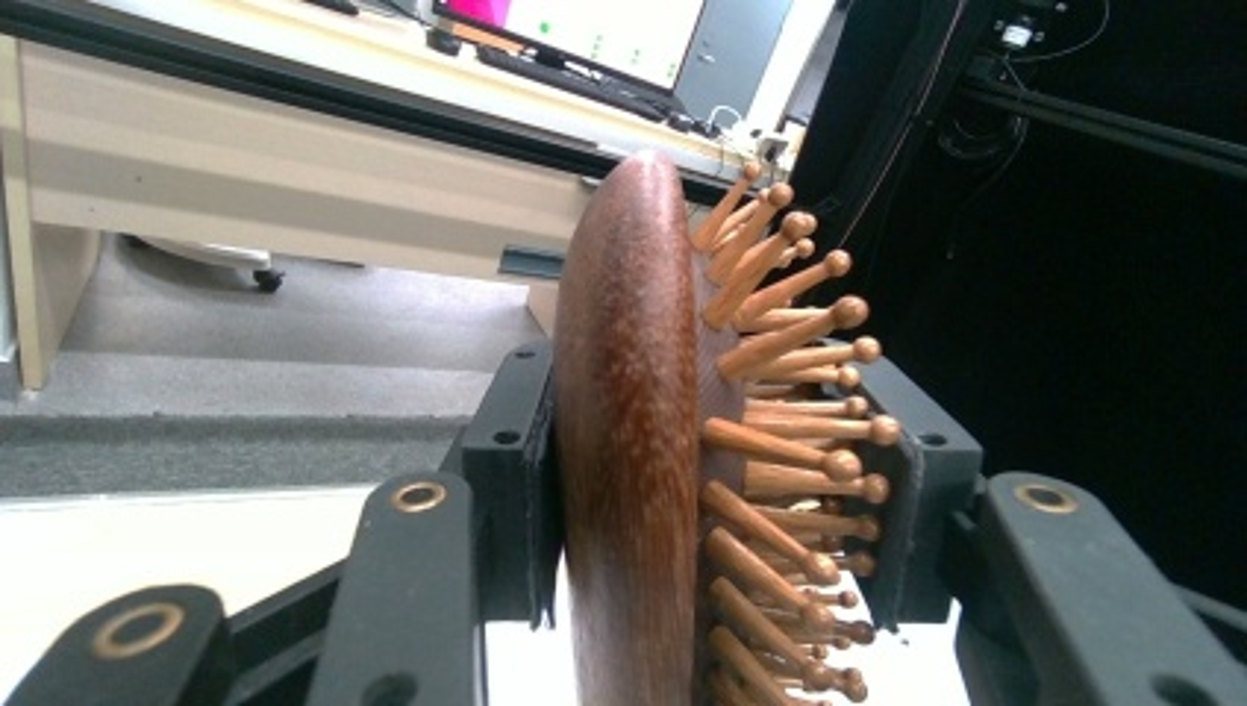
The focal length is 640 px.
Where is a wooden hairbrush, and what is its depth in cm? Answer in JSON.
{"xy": [669, 554], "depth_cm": 7.0}
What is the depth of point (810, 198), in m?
1.285
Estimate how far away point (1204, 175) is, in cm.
91.7
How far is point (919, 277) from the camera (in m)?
1.351
